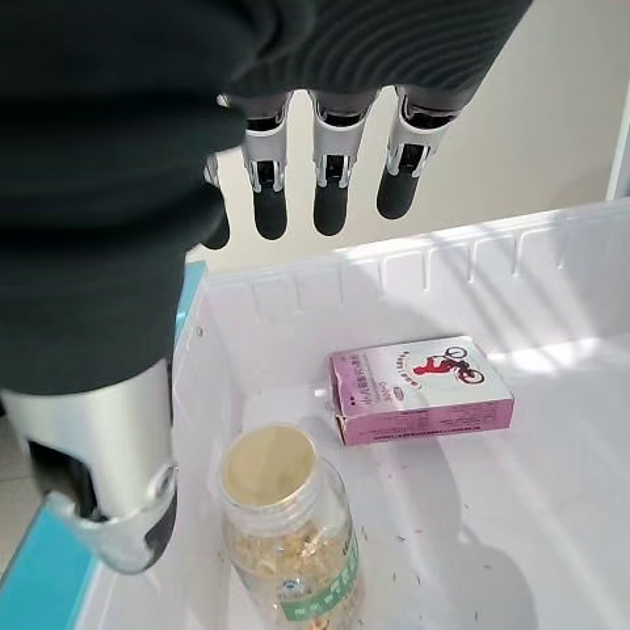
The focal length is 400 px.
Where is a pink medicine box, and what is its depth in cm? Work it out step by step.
Location: (420, 390)
Opposite edges: (333, 398), (501, 380)
Size in pixels = √((501 - 333)² + (398 - 380)²) = 169 px
True size ≈ 11.2 cm
Distance = focal length × true size / size in pixels = 400 × 11.2 / 169 = 26.5 cm
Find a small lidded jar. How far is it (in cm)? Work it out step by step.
Location: (288, 525)
Opposite edges: (225, 537), (352, 521)
Size in pixels = √((352 - 225)² + (537 - 521)²) = 128 px
True size ≈ 5.1 cm
Distance = focal length × true size / size in pixels = 400 × 5.1 / 128 = 15.9 cm
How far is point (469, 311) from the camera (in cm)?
30.3
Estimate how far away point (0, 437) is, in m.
1.19
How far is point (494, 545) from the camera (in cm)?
20.7
